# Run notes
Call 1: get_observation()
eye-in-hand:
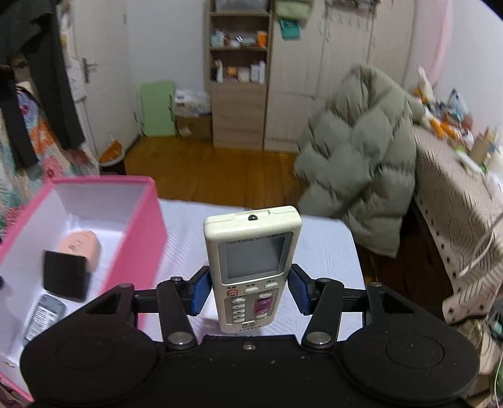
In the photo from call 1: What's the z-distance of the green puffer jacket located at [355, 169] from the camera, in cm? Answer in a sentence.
The green puffer jacket located at [355, 169] appears at a camera distance of 70.7 cm.
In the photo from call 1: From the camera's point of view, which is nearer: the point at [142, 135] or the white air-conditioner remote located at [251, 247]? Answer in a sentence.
For the point at [142, 135] versus the white air-conditioner remote located at [251, 247], closer to the camera is the white air-conditioner remote located at [251, 247].
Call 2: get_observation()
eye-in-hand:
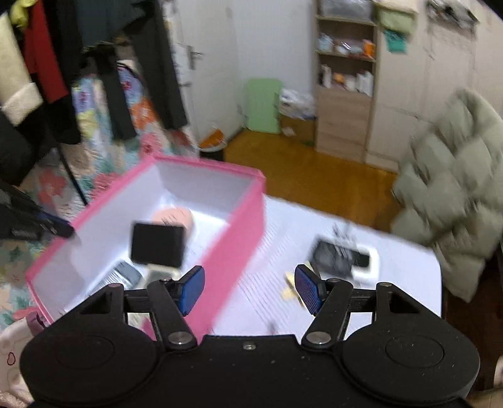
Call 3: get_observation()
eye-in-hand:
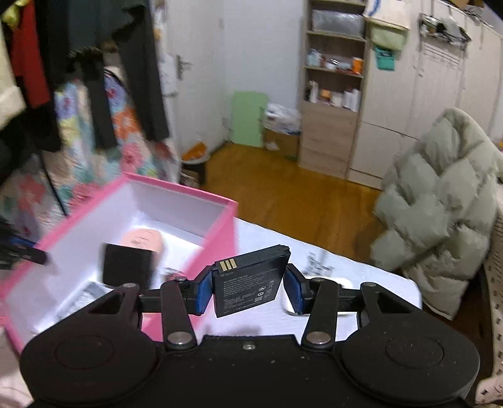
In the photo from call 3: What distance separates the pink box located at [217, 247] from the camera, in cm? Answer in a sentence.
The camera depth at the pink box located at [217, 247] is 26.1 cm.
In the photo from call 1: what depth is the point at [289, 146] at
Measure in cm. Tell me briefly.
The point at [289, 146] sits 199.1 cm from the camera.
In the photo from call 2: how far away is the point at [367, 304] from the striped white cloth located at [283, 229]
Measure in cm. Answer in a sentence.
The real-world distance between the striped white cloth located at [283, 229] and the point at [367, 304] is approximately 28.5 cm.
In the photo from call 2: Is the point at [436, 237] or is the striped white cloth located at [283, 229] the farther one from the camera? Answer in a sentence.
From the camera's viewpoint, the farther of the point at [436, 237] and the striped white cloth located at [283, 229] is the point at [436, 237].
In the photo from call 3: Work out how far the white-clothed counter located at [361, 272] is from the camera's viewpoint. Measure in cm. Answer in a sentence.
The distance between the lens and the white-clothed counter located at [361, 272] is 32.5 cm.
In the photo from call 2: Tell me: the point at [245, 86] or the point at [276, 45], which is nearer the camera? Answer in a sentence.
Looking at the point at [245, 86] and the point at [276, 45], the camera sits closer to the point at [276, 45].
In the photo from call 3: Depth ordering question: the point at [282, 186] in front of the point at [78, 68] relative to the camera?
No.
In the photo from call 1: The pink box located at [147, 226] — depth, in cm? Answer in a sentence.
From the lens, the pink box located at [147, 226] is about 25.7 cm away.
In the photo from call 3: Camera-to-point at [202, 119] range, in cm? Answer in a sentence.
The z-distance from the camera to the point at [202, 119] is 194.3 cm.
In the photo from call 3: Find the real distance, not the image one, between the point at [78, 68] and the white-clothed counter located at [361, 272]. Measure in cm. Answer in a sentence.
The estimated distance from the white-clothed counter located at [361, 272] to the point at [78, 68] is 117.4 cm.
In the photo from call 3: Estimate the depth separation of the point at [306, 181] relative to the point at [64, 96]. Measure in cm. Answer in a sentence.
The depth gap between the point at [64, 96] and the farther point at [306, 181] is 128.1 cm.
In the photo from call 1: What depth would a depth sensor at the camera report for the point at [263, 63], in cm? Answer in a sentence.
The point at [263, 63] lies at roughly 155.4 cm from the camera.
